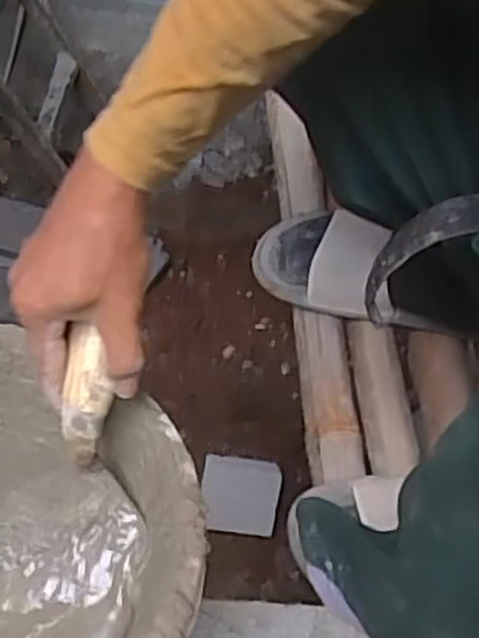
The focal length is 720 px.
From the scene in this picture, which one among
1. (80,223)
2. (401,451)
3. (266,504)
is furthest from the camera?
(266,504)

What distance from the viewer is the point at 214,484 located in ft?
7.01

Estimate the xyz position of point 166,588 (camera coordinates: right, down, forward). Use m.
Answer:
(-0.037, 0.129, 0.365)

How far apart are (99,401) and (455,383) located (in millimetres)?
426

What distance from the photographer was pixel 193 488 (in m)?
0.41

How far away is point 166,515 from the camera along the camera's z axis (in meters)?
0.41

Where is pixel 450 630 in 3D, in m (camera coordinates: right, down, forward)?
(0.071, 0.105, 0.274)

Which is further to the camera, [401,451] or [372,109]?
[401,451]

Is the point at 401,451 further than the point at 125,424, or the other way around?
the point at 401,451

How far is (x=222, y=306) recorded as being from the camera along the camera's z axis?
2238mm

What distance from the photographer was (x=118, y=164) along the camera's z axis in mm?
347

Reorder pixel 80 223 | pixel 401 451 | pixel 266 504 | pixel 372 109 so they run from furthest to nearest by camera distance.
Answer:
pixel 266 504
pixel 401 451
pixel 372 109
pixel 80 223

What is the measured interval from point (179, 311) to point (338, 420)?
1639 millimetres

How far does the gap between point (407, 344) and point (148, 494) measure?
1.212 feet

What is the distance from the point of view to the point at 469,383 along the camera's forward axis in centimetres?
72.2

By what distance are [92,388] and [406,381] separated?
403 mm

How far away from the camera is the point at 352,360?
0.73 meters

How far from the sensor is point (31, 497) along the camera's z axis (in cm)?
43.5

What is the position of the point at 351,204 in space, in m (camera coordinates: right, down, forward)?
(0.080, -0.086, 0.537)

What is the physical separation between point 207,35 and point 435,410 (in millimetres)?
484

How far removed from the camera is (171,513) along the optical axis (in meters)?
0.41

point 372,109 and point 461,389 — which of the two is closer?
point 372,109

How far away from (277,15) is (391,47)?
0.11 metres
